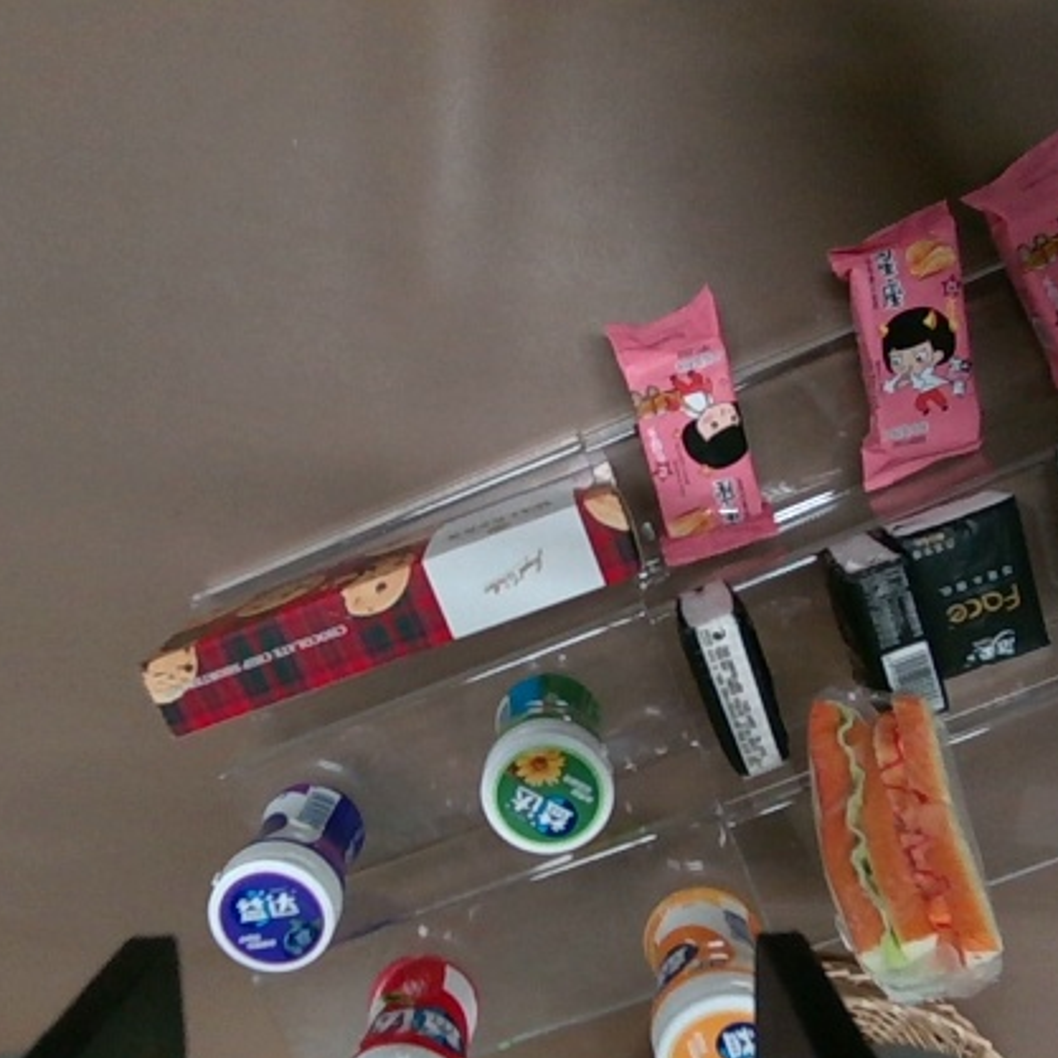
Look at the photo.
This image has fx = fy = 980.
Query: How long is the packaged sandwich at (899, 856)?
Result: around 0.119 meters
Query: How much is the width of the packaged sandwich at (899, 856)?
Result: around 0.053 meters
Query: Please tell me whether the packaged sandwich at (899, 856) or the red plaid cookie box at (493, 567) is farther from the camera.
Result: the red plaid cookie box
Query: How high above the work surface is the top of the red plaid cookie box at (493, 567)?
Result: around 0.112 meters
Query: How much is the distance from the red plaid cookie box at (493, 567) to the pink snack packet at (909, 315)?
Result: around 0.226 meters
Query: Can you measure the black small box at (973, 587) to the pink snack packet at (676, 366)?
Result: around 0.167 meters
